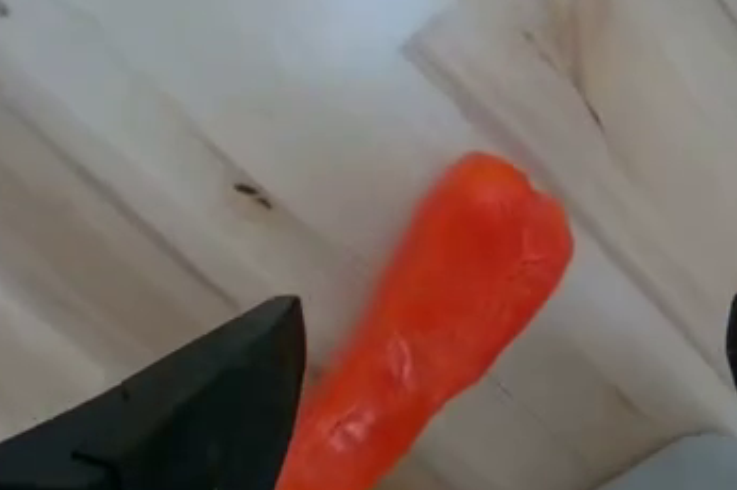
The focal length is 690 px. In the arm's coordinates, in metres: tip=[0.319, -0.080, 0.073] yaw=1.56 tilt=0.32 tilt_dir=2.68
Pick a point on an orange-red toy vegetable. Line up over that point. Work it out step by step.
Orange-red toy vegetable: pixel (484, 250)
Going straight down, the gripper lands at: (470, 280)
Gap right in the image ≈ 0.003 m
Gap up in the image ≈ 0.006 m
Image right, in the arm's axes = (cos(yaw), sin(yaw)) = (cos(1.56), sin(1.56)) = (0.011, 1.000)
Image up, in the arm's axes = (-sin(yaw), cos(yaw)) = (-1.000, 0.011)
Move = gap right × image right + gap up × image up = 0.003 × (0.011, 1.000) + 0.006 × (-1.000, 0.011) = (-0.006, 0.003) m
Target = tip + move = (0.319, -0.080) + (-0.006, 0.003) = (0.313, -0.077) m
Distance to move = √((-0.006)² + 0.003²) = 0.007 m
Lined up before the move (within 0.02 m)? 0.007 < 0.02, so yes
